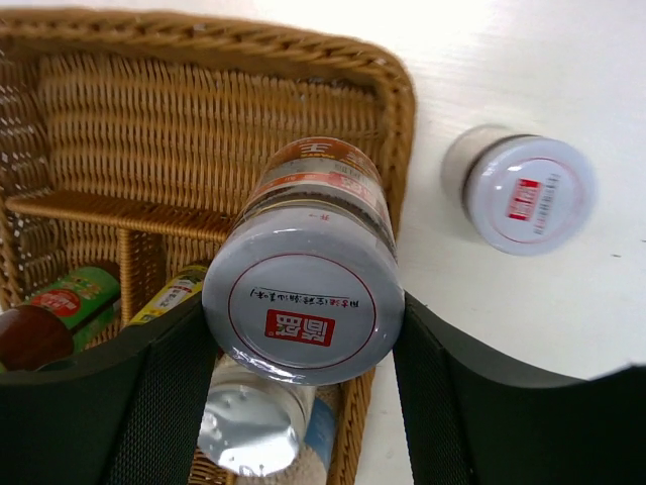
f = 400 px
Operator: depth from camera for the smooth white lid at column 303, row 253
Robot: approximately 4.3 in
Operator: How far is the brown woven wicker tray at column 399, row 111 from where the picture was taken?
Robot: approximately 8.9 in
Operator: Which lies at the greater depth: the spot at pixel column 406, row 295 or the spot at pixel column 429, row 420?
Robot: the spot at pixel column 406, row 295
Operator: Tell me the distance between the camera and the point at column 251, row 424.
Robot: approximately 7.5 in
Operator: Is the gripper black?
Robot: Yes, it's black.
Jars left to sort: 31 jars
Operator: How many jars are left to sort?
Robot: 31 jars
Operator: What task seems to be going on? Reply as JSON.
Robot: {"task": "moving a jar into or out of a basket"}
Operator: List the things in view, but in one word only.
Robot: Containers
